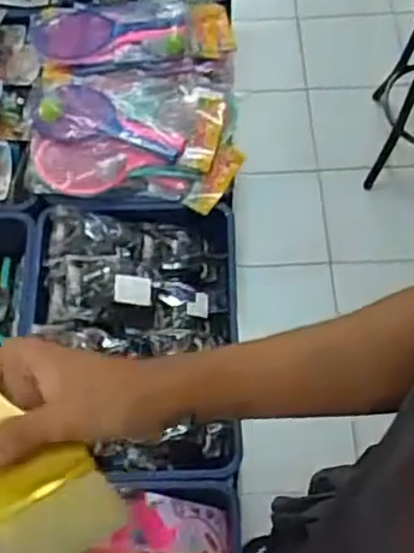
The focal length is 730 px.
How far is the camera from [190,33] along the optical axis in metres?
1.701

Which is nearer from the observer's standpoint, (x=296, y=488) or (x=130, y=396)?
(x=130, y=396)

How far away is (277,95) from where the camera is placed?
2078 millimetres

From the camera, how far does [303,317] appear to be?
1813 mm

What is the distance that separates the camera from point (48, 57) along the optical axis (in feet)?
5.544

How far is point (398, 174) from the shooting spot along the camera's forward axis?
6.272ft

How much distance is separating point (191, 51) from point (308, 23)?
684 mm

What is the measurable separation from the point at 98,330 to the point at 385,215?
88.8 centimetres

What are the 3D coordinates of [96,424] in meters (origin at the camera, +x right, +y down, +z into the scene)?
(-0.065, 0.087, 0.419)

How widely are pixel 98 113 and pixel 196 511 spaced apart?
846 millimetres

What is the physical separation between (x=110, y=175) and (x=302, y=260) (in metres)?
0.559

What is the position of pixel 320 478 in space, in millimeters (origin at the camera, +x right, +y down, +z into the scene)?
(100, 177, 622)

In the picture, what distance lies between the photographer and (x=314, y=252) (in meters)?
1.837

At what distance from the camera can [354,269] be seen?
182.7cm

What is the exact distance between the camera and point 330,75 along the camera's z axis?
213.4 cm

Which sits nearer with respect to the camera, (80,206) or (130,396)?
(130,396)

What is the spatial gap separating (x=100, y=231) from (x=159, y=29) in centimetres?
52.3

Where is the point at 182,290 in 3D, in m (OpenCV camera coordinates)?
(-0.050, 0.032, 1.467)

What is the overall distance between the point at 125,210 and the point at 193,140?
203mm

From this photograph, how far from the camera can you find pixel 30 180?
5.040 ft
